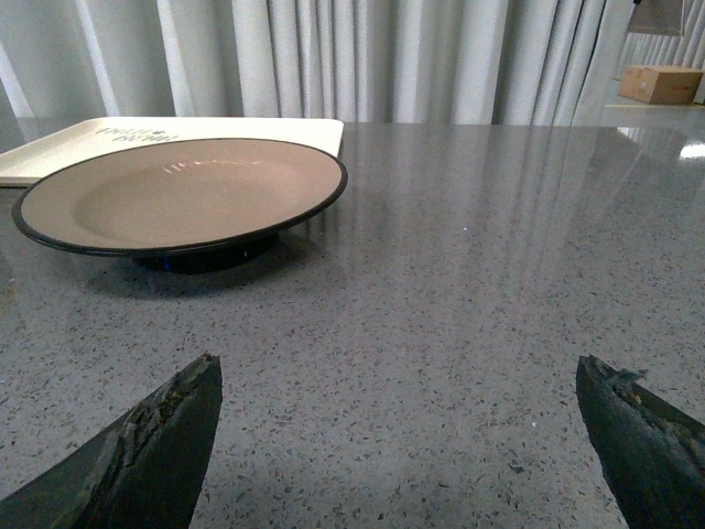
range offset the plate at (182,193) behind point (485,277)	77 millimetres
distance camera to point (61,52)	718 millimetres
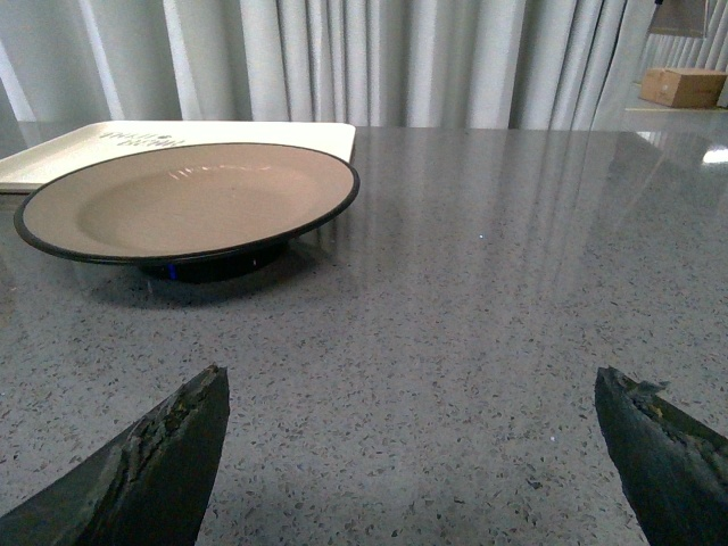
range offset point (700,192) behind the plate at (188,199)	76 millimetres
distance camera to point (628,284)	306 millimetres
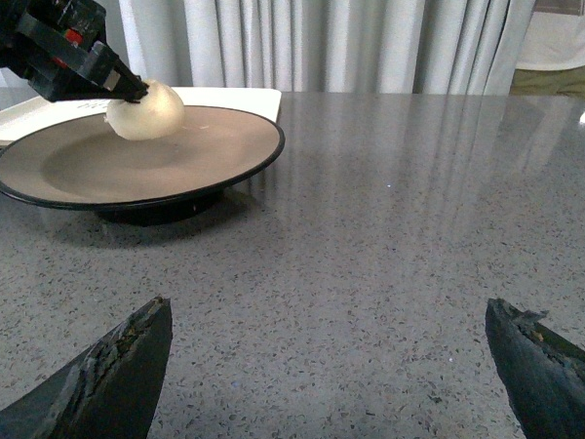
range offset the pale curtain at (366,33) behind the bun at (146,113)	341 millimetres
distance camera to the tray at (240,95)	667 millimetres
